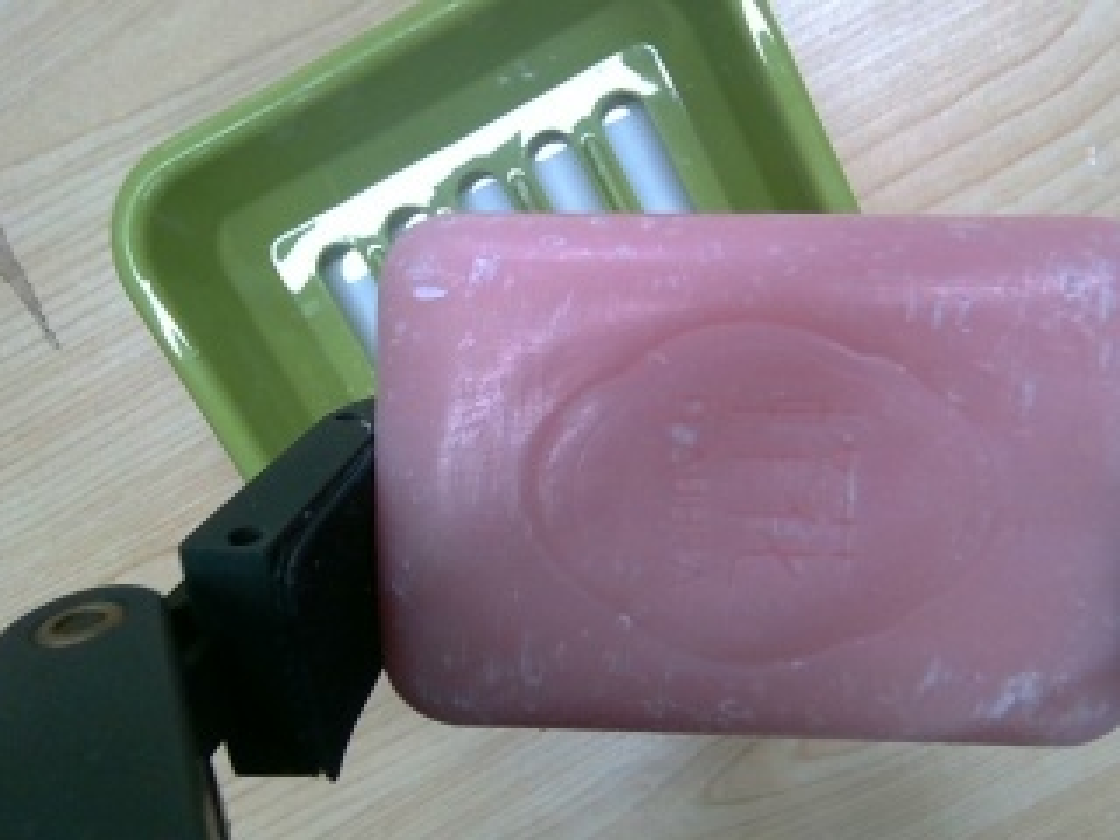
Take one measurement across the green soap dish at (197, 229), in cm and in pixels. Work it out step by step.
Physical span ~ 12.7 cm
Edge pixels: (147, 323), (783, 40)
Span in the image = sqrt((783 - 147)**2 + (323 - 40)**2) = 696 px
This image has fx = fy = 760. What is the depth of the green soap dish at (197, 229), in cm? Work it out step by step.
Depth = focal length * physical span / span in the image = 760 * 12.7 / 696 = 13.9 cm
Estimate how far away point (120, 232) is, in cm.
13.7
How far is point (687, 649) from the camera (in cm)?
7.3
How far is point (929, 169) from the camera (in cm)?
17.5
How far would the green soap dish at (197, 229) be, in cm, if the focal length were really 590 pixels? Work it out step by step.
Depth = focal length * physical span / span in the image = 590 * 12.7 / 696 = 10.8 cm
